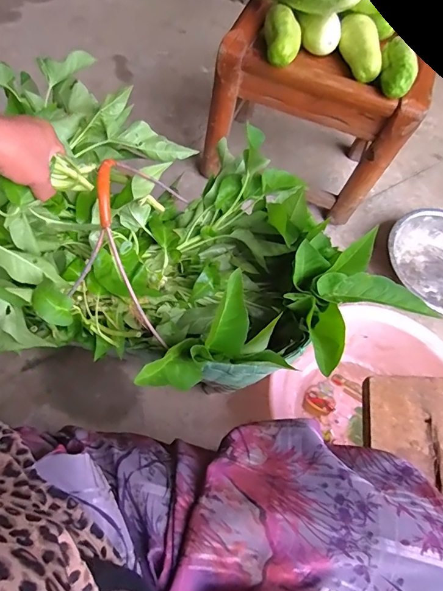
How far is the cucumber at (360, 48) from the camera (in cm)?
68.9
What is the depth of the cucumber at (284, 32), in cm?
68.3
